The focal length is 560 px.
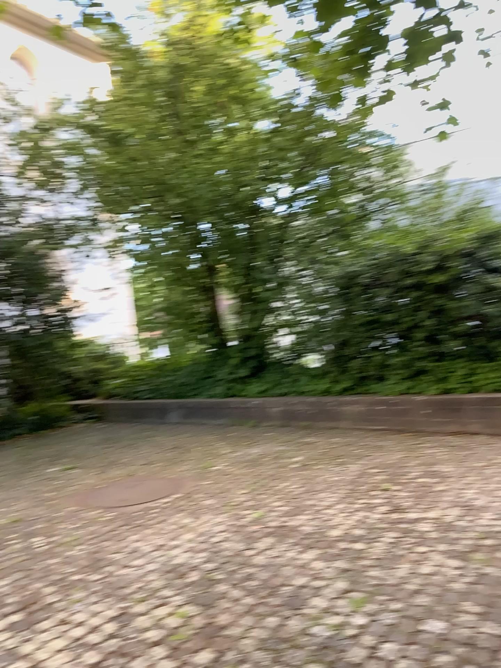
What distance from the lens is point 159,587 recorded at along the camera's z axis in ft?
9.09

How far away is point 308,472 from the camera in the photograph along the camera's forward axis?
452cm

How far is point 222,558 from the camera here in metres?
3.04

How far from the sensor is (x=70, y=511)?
13.3 feet

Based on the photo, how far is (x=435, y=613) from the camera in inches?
91.4

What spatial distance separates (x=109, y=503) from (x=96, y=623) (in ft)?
5.63

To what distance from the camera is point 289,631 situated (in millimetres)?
2289

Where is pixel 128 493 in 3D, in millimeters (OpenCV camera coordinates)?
(-959, 1314, 4395)

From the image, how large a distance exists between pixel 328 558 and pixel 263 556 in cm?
36

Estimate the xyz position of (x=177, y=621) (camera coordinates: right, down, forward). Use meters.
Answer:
(-0.32, 1.29, 2.44)

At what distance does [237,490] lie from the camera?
4.21 meters

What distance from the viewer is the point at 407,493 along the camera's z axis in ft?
12.5

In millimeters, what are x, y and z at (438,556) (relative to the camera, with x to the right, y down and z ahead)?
(962, 1166, 2836)

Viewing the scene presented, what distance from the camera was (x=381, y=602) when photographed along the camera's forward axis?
2.44 metres
